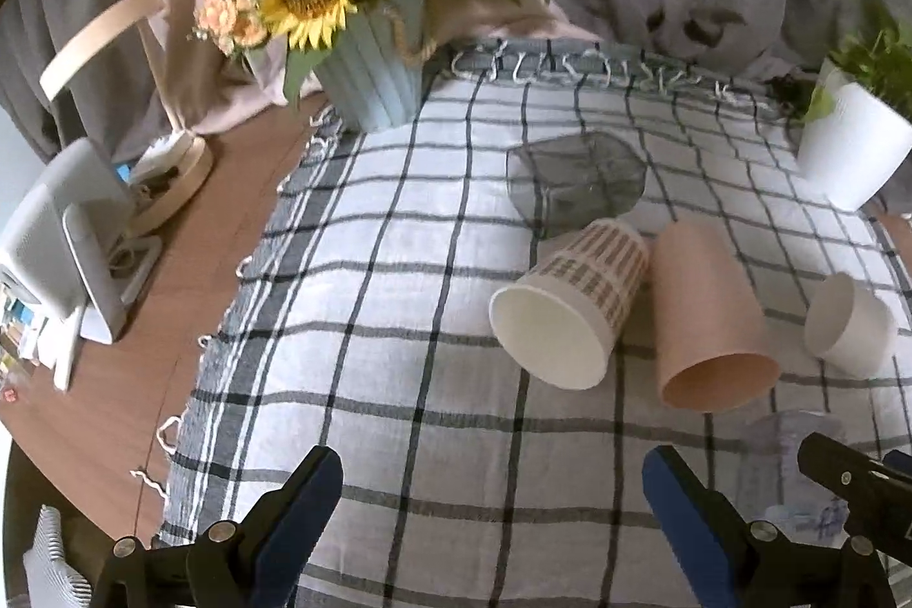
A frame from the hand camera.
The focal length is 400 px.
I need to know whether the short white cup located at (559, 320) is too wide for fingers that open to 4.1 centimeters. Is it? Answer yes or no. yes
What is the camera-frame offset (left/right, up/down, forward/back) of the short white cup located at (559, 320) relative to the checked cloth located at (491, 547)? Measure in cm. 3.3 centimeters to the right, 12.2 centimeters up and 0.2 centimeters back
